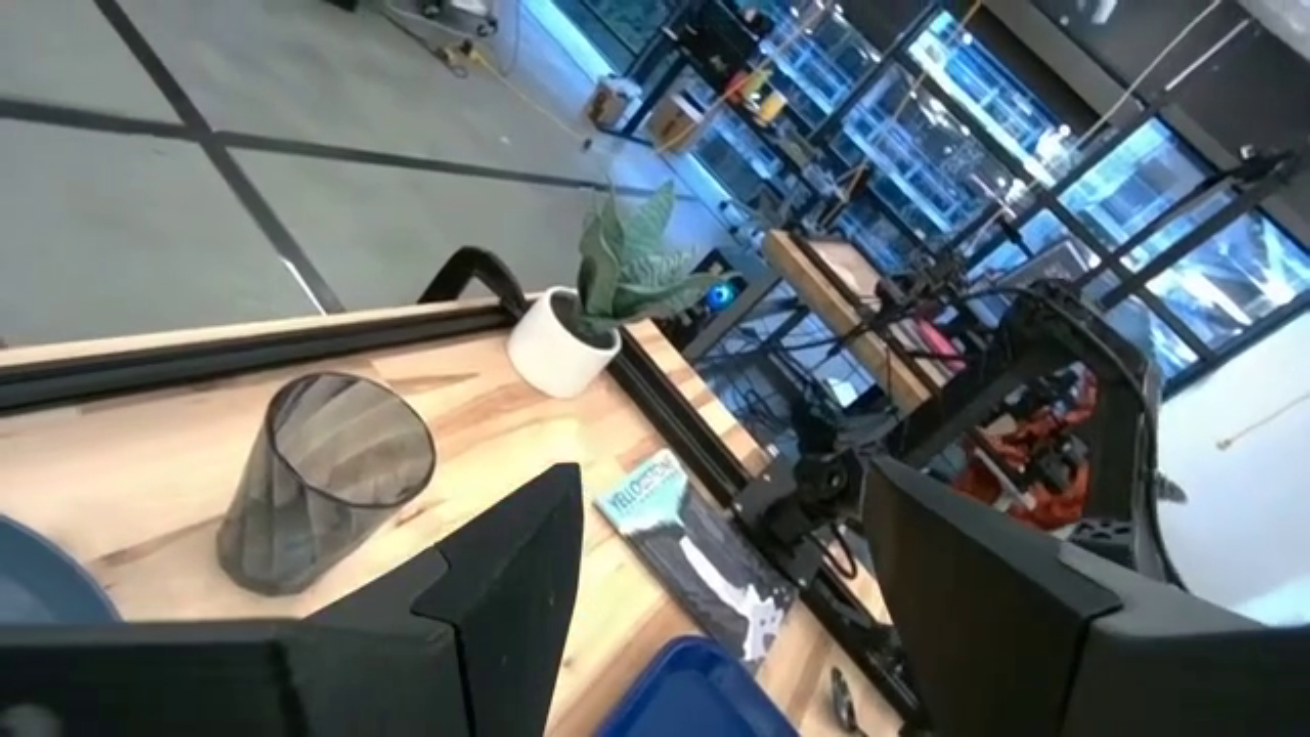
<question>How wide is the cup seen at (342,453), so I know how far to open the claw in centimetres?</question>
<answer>~7.6 cm</answer>
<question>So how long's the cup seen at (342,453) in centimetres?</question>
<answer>~13.0 cm</answer>
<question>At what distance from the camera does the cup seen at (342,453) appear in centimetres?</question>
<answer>~39.1 cm</answer>
